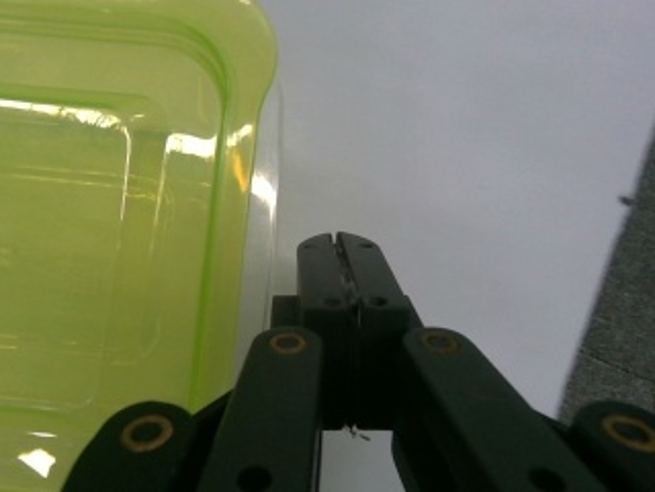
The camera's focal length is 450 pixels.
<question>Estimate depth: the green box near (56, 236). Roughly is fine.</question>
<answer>Close to 5 inches.</answer>
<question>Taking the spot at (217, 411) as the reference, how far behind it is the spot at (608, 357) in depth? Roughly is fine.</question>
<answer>31 inches, approximately.</answer>
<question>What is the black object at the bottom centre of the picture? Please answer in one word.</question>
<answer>Gripper</answer>
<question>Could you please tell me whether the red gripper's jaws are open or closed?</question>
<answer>The gripper is actually black rather than red, and its jaws appear to be closed.</answer>
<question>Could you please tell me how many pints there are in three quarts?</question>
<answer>There are six pints in three quarts.</answer>
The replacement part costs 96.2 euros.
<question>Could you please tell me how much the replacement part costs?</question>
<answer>The replacement part costs 96.2 euros.</answer>
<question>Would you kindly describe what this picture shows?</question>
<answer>A black robotic gripper is held over a pale white surface beside a translucent yellow-green plastic container, with a dark grey area at the right edge.</answer>
